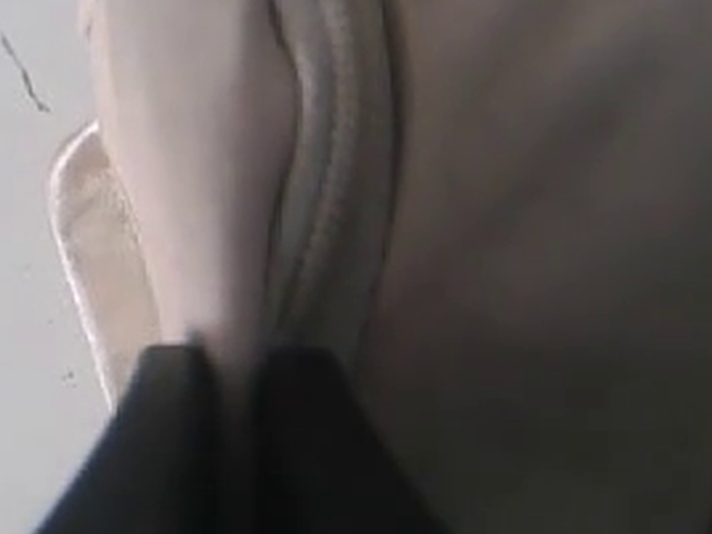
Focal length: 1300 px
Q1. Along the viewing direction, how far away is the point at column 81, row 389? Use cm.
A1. Its depth is about 33.7 centimetres.

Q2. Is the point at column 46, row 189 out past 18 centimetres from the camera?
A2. yes

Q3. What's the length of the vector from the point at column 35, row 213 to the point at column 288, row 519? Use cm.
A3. My estimate is 27.3 centimetres.

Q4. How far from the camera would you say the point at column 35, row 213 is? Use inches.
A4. Estimated at 13.7 inches.

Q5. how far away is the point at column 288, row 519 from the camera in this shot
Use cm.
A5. 9.0 centimetres or so.

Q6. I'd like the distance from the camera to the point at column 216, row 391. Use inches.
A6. Depth: 4.2 inches.

